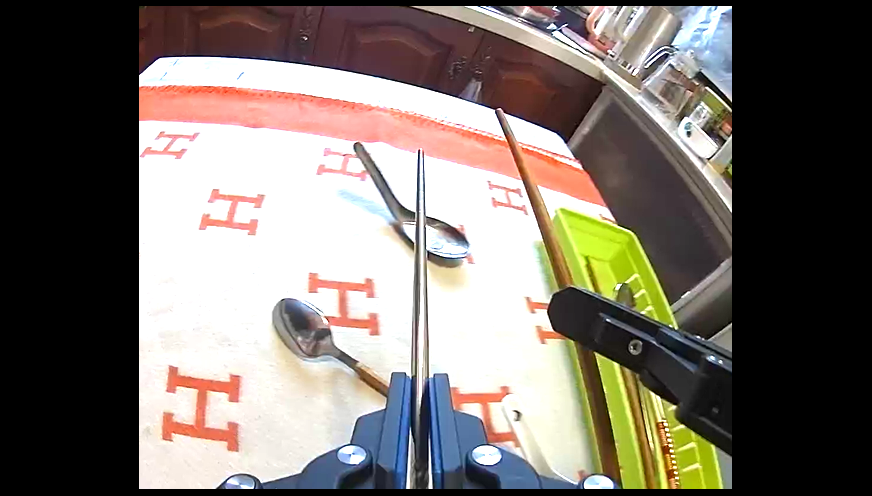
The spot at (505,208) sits 39.4 centimetres from the camera.
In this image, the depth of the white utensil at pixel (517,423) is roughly 23.2 centimetres.
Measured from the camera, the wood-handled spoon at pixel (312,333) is 21.7 centimetres away.
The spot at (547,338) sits 29.3 centimetres from the camera.
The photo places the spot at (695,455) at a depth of 22.5 centimetres.
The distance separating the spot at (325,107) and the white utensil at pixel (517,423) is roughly 39.1 centimetres.
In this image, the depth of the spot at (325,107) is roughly 40.6 centimetres.
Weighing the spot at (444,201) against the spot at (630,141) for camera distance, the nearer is the spot at (444,201).
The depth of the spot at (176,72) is 37.6 centimetres.
